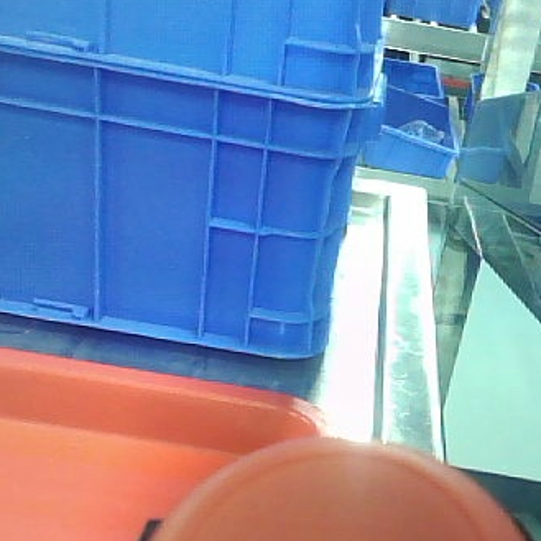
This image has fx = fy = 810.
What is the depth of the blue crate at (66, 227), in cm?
48.7
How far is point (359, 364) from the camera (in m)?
0.509
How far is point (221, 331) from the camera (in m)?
0.494
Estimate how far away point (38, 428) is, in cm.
40.9
